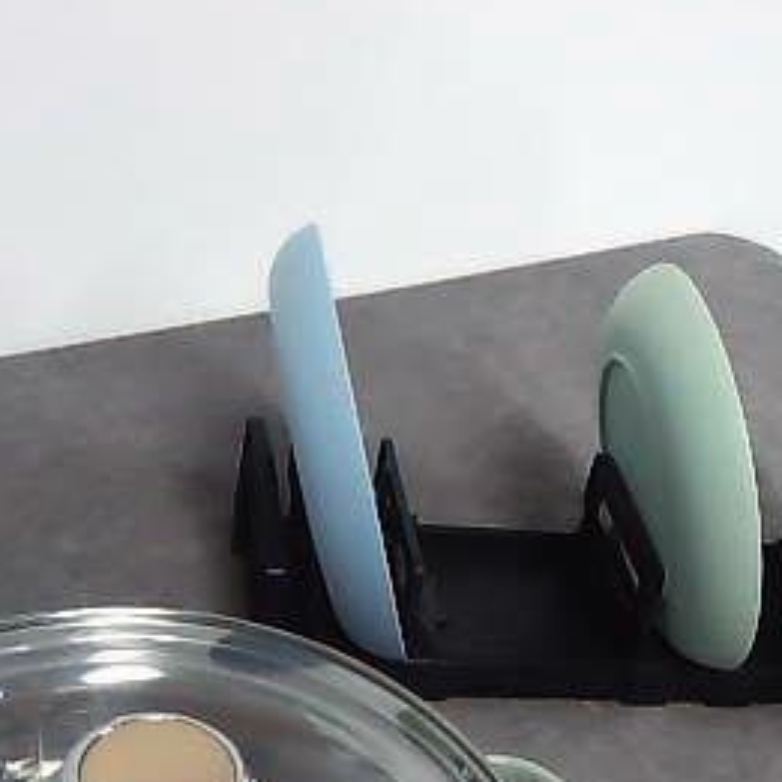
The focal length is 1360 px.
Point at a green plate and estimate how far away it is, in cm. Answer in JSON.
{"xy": [672, 420], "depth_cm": 59.2}
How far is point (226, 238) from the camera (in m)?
0.870
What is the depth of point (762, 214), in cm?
121.1
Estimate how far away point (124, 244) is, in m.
0.827
